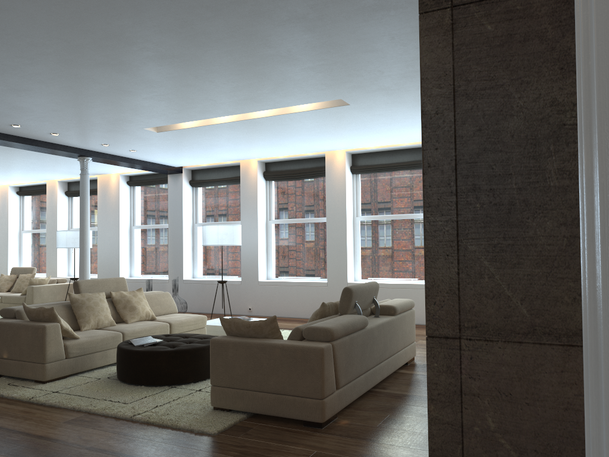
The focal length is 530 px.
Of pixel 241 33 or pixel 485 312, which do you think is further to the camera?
pixel 241 33

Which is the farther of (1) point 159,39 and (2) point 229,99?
(2) point 229,99

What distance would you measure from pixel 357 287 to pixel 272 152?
4.93m

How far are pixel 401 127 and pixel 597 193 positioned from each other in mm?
7408

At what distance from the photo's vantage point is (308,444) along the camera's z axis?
138 inches

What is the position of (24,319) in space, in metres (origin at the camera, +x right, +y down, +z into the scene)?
(-2.95, 0.96, 5.56)

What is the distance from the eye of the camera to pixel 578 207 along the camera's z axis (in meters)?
1.44

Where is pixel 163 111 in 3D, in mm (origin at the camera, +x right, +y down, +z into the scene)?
(-1736, -1436, 6483)

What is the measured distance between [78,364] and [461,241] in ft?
16.3

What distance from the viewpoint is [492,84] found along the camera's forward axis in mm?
1555

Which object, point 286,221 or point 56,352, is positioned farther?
point 286,221

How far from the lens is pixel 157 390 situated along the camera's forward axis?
4789 mm

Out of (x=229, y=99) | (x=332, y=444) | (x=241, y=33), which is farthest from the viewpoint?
(x=229, y=99)

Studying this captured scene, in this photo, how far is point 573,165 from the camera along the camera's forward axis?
1454 mm

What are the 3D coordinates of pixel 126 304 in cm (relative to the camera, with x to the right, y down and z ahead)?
(-225, 96, 666)

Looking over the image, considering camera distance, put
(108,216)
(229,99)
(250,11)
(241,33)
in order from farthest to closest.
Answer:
(108,216) > (229,99) > (241,33) > (250,11)

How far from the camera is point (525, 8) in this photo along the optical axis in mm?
1520

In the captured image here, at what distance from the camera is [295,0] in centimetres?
362

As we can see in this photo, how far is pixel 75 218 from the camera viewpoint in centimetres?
1297

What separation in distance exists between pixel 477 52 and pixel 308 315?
329 inches

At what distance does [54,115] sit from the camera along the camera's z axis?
6580mm

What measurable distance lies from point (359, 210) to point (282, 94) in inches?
164

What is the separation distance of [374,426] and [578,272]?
2.72 meters
